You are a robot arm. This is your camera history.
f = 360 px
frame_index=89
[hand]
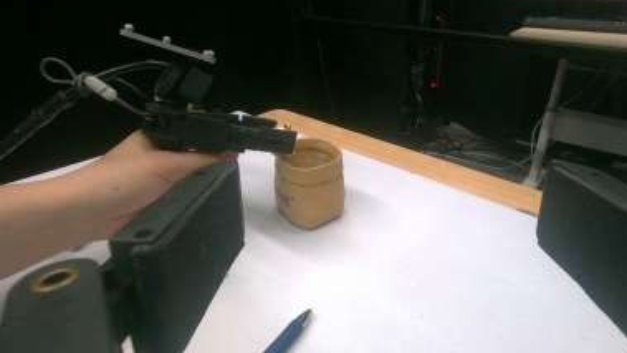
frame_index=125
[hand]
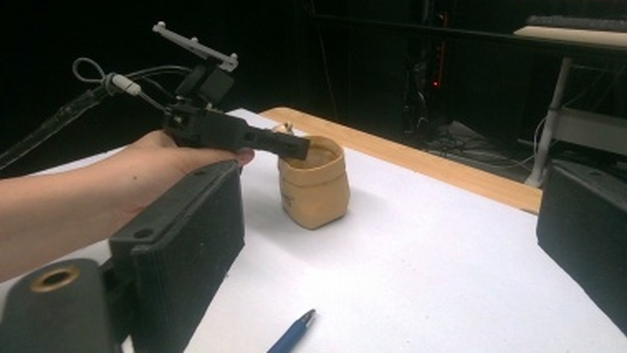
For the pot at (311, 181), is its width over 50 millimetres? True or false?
true
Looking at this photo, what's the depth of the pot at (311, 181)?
Looks like 357 millimetres.
